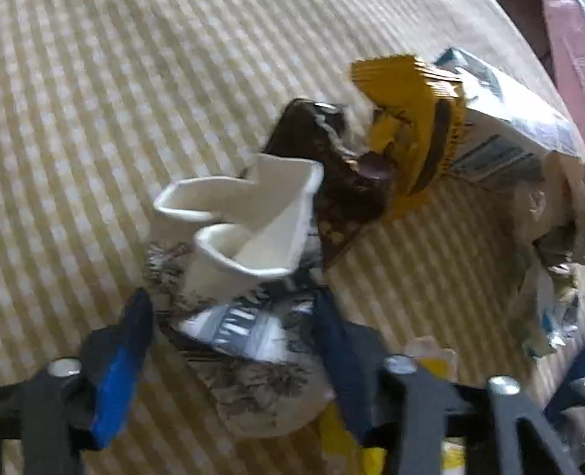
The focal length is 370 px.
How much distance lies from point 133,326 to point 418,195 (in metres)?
0.129

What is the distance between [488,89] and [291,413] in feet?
0.503

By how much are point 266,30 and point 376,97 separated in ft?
0.280

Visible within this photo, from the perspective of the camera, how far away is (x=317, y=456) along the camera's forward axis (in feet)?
0.432

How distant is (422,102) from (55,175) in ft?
0.457

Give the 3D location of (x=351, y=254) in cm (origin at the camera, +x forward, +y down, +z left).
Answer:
(15.7, 0.7, -2.5)

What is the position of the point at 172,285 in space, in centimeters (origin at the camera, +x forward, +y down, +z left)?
(9.6, 1.3, 3.2)

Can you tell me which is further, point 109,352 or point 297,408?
point 297,408

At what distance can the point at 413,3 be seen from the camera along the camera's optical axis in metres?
0.228

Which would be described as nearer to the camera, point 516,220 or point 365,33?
point 516,220

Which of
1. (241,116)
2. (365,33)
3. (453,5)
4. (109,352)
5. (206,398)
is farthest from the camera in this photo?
(453,5)

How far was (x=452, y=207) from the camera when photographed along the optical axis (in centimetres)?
18.5

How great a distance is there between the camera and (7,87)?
0.116 metres

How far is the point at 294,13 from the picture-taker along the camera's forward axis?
0.180m

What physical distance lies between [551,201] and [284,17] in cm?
16.5

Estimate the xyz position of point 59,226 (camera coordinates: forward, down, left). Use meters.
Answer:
(0.116, -0.003, 0.084)

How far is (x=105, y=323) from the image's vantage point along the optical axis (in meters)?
0.115

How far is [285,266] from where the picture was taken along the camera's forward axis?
9.0 cm

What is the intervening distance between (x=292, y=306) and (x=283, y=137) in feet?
0.184

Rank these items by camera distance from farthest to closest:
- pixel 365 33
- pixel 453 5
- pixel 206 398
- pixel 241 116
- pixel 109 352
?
pixel 453 5 > pixel 365 33 > pixel 241 116 > pixel 206 398 > pixel 109 352

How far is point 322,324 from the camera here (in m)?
0.102

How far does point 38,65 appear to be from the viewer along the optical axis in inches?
4.86

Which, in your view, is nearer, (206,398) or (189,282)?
(189,282)
